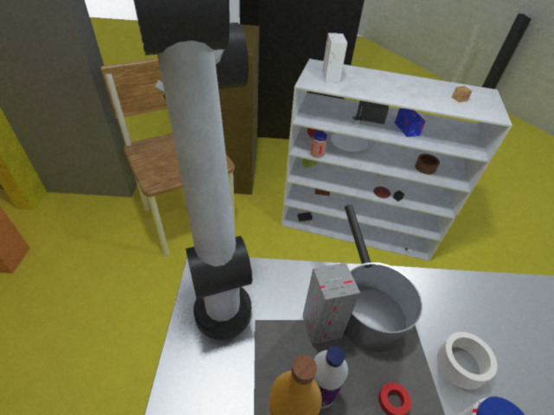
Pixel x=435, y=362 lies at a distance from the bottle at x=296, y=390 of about 443 millimetres.
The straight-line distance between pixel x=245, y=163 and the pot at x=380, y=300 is 1354 millimetres.
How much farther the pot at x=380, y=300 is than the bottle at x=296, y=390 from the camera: 391 millimetres.
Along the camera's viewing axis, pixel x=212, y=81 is 476 millimetres out.
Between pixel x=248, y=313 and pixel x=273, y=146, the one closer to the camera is pixel x=248, y=313.
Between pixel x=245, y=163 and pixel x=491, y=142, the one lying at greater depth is pixel x=245, y=163.
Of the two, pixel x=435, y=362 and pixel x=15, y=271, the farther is pixel x=15, y=271.
